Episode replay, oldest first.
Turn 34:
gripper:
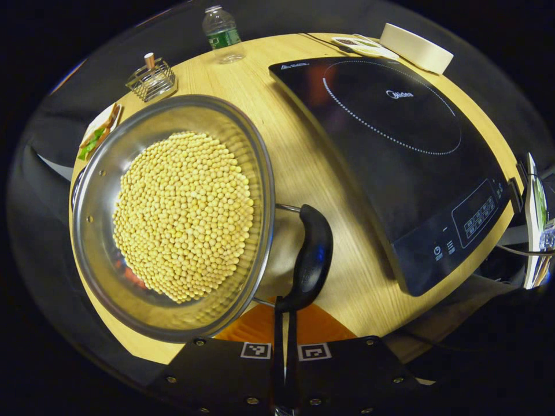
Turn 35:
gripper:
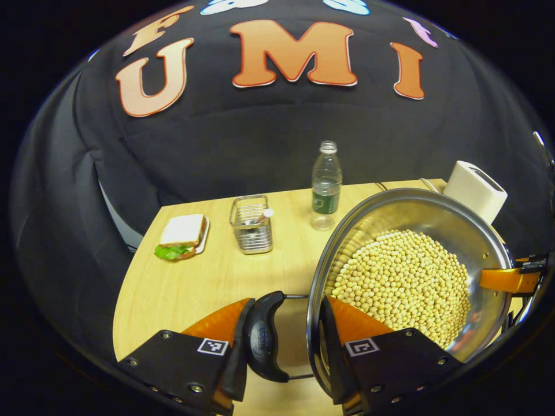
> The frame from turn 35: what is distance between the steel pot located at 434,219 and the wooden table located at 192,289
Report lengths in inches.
17.5 inches
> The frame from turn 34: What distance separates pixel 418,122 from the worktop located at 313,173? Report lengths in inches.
5.0 inches
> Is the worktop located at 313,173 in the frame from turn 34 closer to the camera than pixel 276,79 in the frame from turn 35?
yes
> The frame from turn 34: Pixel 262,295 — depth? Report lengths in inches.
6.2 inches
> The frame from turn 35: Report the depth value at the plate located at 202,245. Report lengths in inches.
16.1 inches
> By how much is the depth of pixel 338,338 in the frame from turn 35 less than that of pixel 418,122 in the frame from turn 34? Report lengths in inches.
2.1 inches
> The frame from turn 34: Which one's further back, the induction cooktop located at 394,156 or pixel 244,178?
pixel 244,178
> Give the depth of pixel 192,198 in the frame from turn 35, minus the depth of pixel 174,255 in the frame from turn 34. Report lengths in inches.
20.5 inches
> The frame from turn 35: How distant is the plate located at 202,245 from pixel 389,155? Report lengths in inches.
27.1 inches
